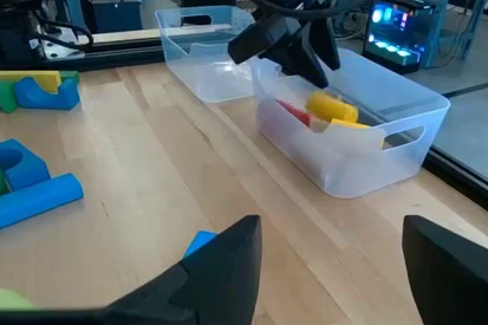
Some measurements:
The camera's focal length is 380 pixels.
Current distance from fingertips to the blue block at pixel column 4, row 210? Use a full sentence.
Measured at the fingertips, my distance to the blue block at pixel column 4, row 210 is 315 millimetres.
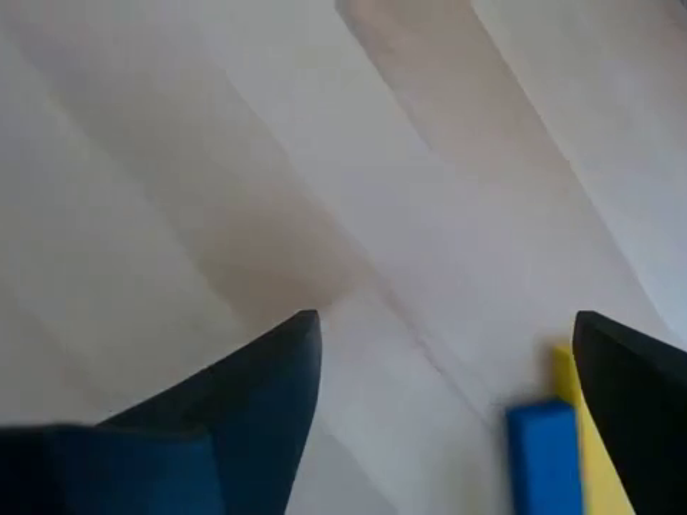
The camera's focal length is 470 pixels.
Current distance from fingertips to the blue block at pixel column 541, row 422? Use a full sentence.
Measured at the fingertips, my distance to the blue block at pixel column 541, row 422 is 90 millimetres.
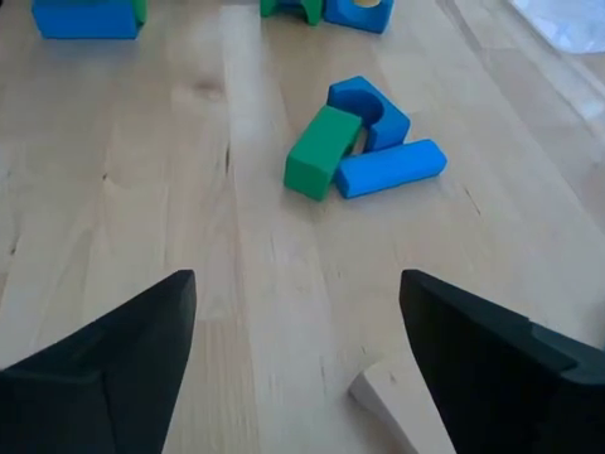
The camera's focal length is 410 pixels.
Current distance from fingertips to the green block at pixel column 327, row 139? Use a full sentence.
Measured at the fingertips, my distance to the green block at pixel column 327, row 139 is 183 millimetres.
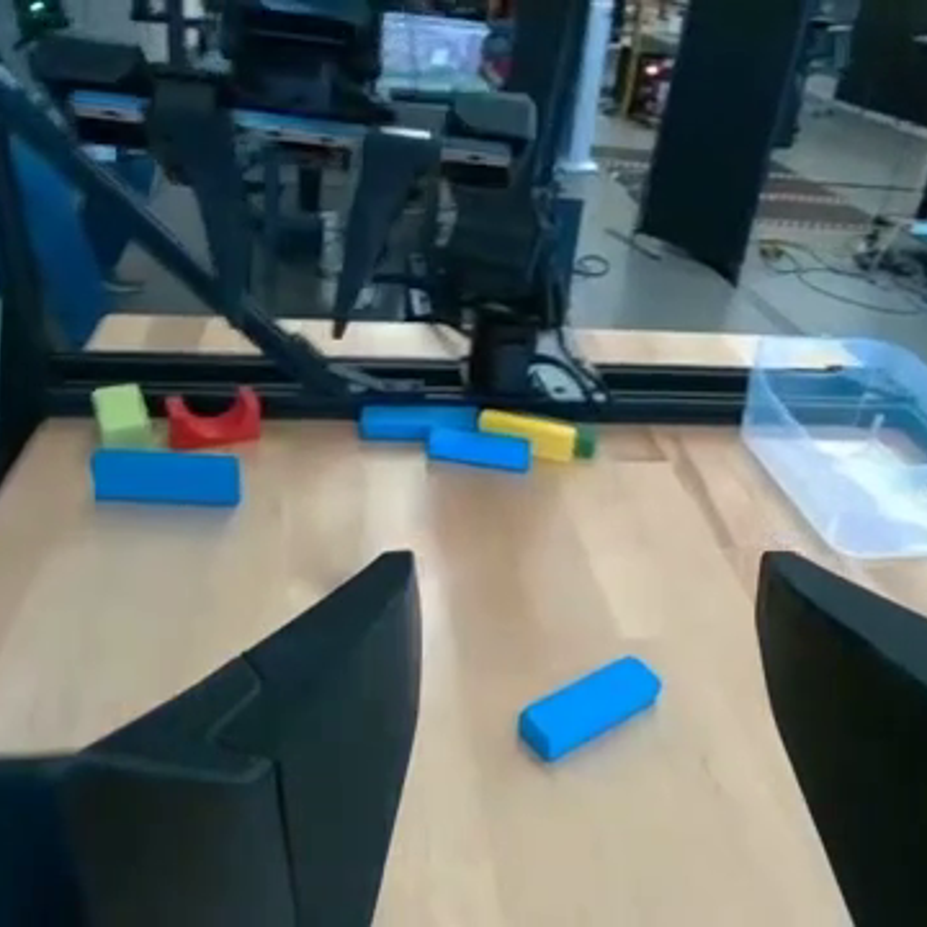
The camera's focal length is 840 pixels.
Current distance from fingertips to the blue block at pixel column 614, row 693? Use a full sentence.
Measured at the fingertips, my distance to the blue block at pixel column 614, row 693 is 337 millimetres.
